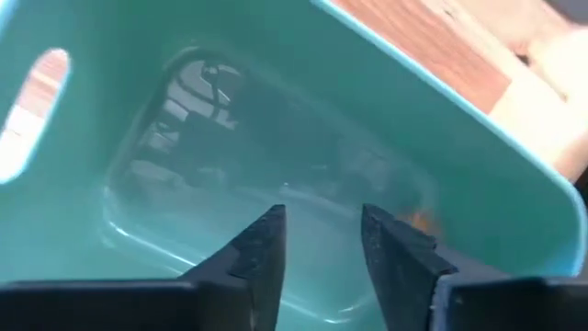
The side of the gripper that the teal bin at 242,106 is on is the left.
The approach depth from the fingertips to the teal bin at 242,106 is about 0.063m.
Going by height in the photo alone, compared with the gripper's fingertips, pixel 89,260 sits lower.
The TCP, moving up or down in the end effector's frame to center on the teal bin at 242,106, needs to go 0.030m up.
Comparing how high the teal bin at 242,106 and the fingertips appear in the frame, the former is higher.
